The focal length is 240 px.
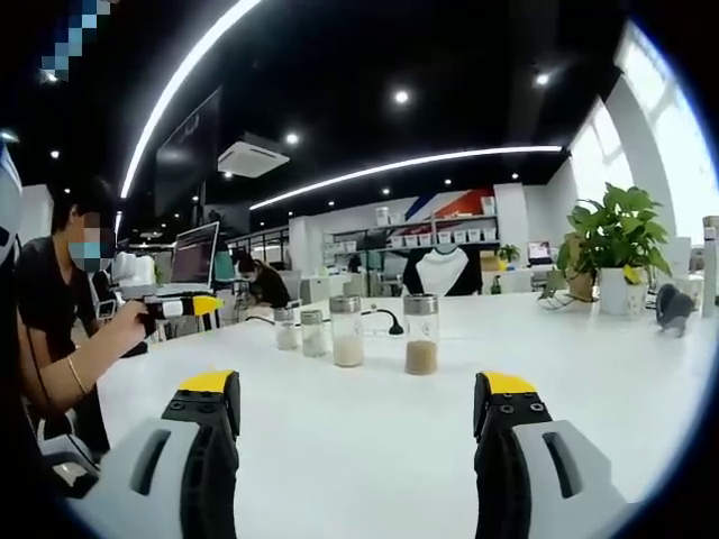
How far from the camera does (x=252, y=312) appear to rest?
76.79 inches

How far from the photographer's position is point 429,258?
1276 millimetres

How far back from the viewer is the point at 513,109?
2.155m

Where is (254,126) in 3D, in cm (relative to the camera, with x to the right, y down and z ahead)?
(-136.1, -191.6, 253.4)

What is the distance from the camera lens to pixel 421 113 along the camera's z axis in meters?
2.612

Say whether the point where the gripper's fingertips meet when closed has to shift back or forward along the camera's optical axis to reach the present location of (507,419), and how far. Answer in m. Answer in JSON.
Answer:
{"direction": "back", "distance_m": 0.068}

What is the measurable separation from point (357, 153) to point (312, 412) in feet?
13.475

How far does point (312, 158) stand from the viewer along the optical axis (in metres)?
3.749

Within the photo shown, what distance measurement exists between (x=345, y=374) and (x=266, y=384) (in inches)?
5.09

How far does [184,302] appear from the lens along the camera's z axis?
0.932 feet

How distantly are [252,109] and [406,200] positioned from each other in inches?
165.41

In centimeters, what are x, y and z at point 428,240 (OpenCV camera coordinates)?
(157.0, -62.5, 497.1)

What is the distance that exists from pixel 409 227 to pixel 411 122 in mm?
2781

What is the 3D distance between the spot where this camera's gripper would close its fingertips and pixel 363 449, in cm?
12.9

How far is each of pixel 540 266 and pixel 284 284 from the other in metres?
2.992

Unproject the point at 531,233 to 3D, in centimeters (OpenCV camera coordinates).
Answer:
(366.5, -76.4, 391.6)

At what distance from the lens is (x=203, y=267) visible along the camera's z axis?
714 millimetres

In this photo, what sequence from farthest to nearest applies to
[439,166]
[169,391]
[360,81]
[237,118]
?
[439,166] → [237,118] → [360,81] → [169,391]

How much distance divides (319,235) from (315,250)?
44.7 cm

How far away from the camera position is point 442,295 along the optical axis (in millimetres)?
1132

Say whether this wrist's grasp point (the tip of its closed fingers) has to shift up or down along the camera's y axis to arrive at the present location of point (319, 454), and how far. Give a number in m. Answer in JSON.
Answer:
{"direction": "down", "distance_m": 0.121}

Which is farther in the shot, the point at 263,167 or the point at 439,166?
the point at 439,166

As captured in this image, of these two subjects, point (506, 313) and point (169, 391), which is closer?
point (169, 391)

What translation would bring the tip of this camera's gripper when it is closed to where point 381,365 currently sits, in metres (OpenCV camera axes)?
(0.032, 0.111, 0.259)

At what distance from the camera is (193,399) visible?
72 mm

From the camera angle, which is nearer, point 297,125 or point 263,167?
point 297,125

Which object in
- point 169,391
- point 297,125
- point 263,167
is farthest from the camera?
point 263,167
